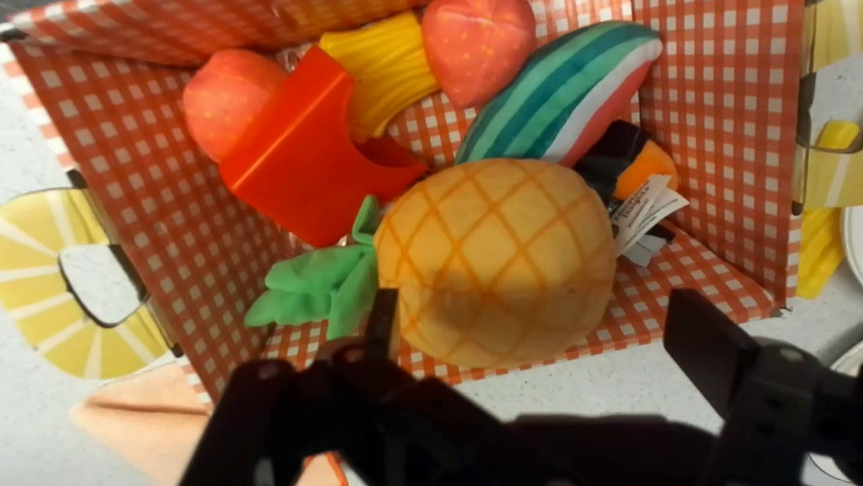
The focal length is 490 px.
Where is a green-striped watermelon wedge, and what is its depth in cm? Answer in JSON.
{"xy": [559, 94], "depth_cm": 20.5}
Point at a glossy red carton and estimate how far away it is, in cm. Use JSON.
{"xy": [304, 156], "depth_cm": 20.0}
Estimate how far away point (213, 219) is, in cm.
22.6
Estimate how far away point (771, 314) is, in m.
0.204
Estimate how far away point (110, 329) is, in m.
0.190
